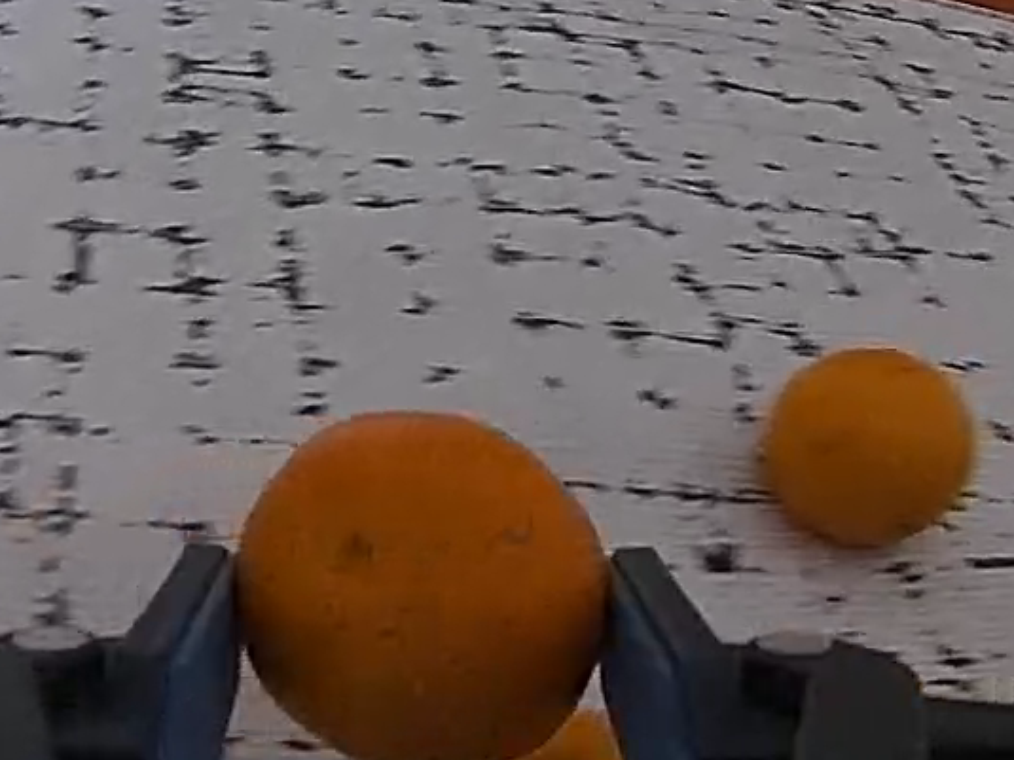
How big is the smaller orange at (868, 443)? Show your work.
True size ≈ 3.6 cm
Edges: (868, 347), (868, 548)
Size in pixels = 548 − 347 = 201 px
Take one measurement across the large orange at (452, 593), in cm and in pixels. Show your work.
True size ≈ 3.4 cm
Edges: (237, 593), (605, 593)
Size in pixels = 605 − 237 = 368 px
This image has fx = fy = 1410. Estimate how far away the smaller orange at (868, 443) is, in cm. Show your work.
Depth = focal length × true size / size in pixels = 1410 × 3.6 / 201 = 25.3 cm
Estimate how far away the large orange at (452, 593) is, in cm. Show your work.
Depth = focal length × true size / size in pixels = 1410 × 3.4 / 368 = 13.0 cm
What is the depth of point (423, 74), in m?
0.36
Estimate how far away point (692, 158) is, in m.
0.35
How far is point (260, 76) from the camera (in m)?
0.34
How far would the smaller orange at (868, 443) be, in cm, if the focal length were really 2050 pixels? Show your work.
Depth = focal length × true size / size in pixels = 2050 × 3.6 / 201 = 36.7 cm
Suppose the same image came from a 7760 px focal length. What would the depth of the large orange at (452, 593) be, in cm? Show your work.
Depth = focal length × true size / size in pixels = 7760 × 3.4 / 368 = 71.7 cm
